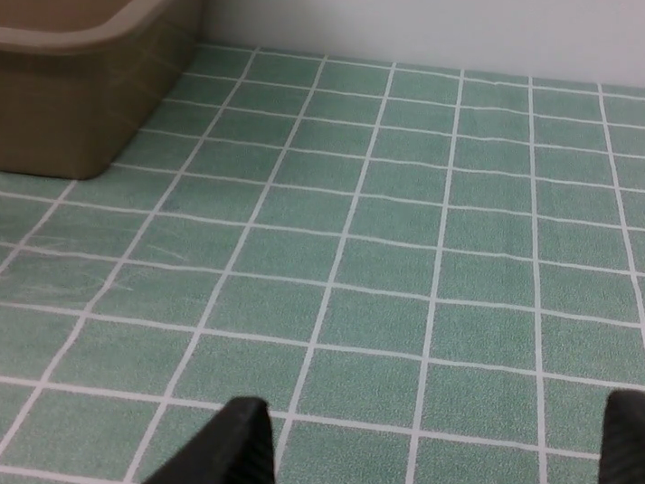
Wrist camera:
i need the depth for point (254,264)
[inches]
15.2 inches

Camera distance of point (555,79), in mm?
561 millimeters

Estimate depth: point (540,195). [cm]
43.9 centimeters

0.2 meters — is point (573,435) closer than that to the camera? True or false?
False

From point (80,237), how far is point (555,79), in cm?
33.8 centimeters

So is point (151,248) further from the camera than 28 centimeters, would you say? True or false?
True

